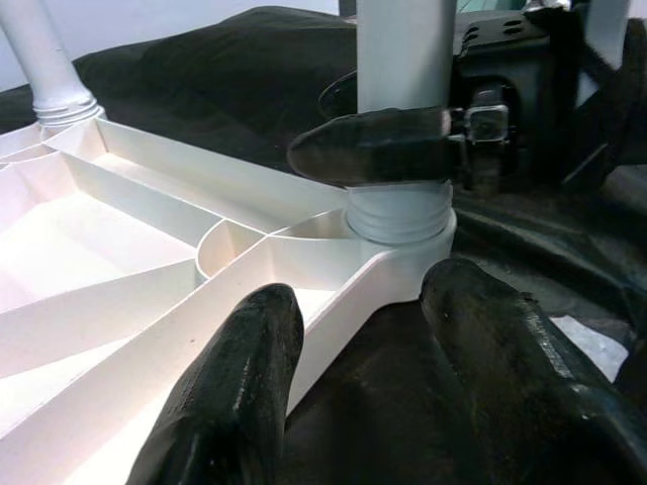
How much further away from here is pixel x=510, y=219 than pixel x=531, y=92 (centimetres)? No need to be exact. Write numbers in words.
Twelve centimetres.
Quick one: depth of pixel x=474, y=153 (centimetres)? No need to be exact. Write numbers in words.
Thirteen centimetres.
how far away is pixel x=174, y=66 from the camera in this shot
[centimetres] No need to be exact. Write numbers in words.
Forty-five centimetres.
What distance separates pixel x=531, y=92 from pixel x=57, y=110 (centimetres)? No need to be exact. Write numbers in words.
Thirty-six centimetres.
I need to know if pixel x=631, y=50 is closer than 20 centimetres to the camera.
Yes.
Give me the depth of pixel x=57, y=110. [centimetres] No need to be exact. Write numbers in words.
Thirty-three centimetres.
